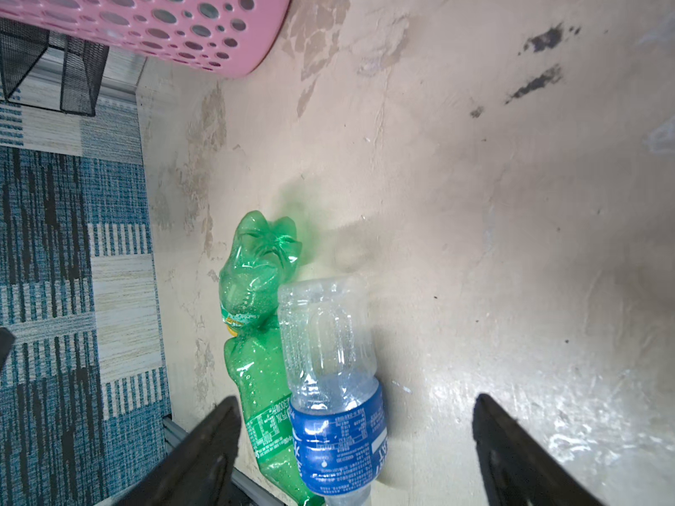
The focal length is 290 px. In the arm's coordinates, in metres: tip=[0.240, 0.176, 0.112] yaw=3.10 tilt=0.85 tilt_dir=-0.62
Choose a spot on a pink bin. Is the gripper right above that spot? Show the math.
Pink bin: pixel (218, 36)
Going straight down, the gripper lands at: (468, 337)
Error right in the image ≈ -0.193 m
Error up in the image ≈ 0.216 m
Image right, in the arm's axes = (cos(yaw), sin(yaw)) = (cos(3.10), sin(3.10)) = (-0.999, 0.042)
Image up, in the arm's axes = (-sin(yaw), cos(yaw)) = (-0.042, -0.999)
Move = error right × image right + error up × image up = -0.193 × (-0.999, 0.042) + 0.216 × (-0.042, -0.999) = (0.184, -0.224) m
Goal = tip + move = (0.240, 0.176) + (0.184, -0.224) = (0.424, -0.048) m
Distance to move = √(0.184² + (-0.224)²) = 0.290 m
Lined up (within 0.02 m)? 0.290 ≥ 0.02, so no
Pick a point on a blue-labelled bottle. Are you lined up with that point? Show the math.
Blue-labelled bottle: pixel (328, 346)
Going straight down, the gripper lands at: (468, 337)
Error right in the image ≈ -0.063 m
Error up in the image ≈ -0.007 m
Image right, in the arm's axes = (cos(yaw), sin(yaw)) = (cos(3.10), sin(3.10)) = (-0.999, 0.042)
Image up, in the arm's axes = (-sin(yaw), cos(yaw)) = (-0.042, -0.999)
Move = error right × image right + error up × image up = -0.063 × (-0.999, 0.042) + (-0.007) × (-0.042, -0.999) = (0.063, 0.004) m
Goal = tip + move = (0.240, 0.176) + (0.063, 0.004) = (0.303, 0.180) m
Distance to move = √(0.063² + 0.004²) = 0.063 m
Lined up (within 0.02 m)? 0.063 ≥ 0.02, so no
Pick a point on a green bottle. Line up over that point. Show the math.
Green bottle: pixel (265, 250)
Going straight down, the gripper lands at: (468, 337)
Error right in the image ≈ -0.133 m
Error up in the image ≈ 0.046 m
Image right, in the arm's axes = (cos(yaw), sin(yaw)) = (cos(3.10), sin(3.10)) = (-0.999, 0.042)
Image up, in the arm's axes = (-sin(yaw), cos(yaw)) = (-0.042, -0.999)
Move = error right × image right + error up × image up = -0.133 × (-0.999, 0.042) + 0.046 × (-0.042, -0.999) = (0.131, -0.052) m
Goal = tip + move = (0.240, 0.176) + (0.131, -0.052) = (0.371, 0.124) m
Distance to move = √(0.131² + (-0.052)²) = 0.141 m
Lined up before moving (within 0.02 m)? 0.141 ≥ 0.02, so no
